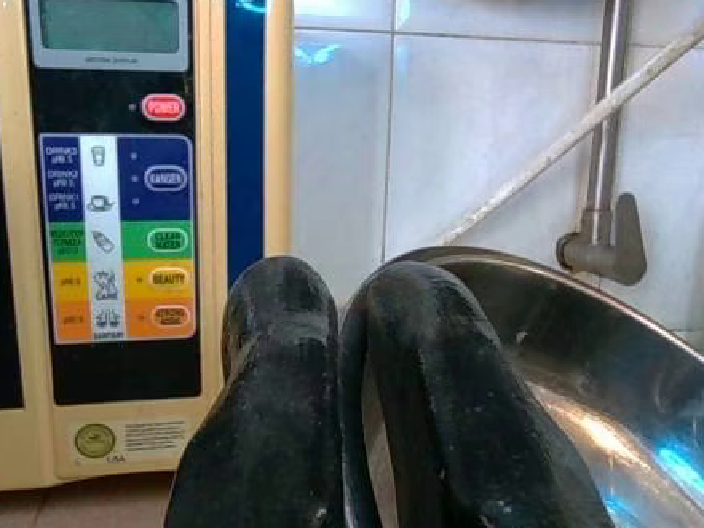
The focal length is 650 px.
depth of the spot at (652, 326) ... 20 cm
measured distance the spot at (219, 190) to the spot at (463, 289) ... 23 cm
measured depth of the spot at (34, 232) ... 29 cm
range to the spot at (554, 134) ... 53 cm
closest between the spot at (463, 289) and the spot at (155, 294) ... the spot at (463, 289)
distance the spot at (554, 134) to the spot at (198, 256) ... 34 cm
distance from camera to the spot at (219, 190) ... 31 cm
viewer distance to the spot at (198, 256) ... 31 cm
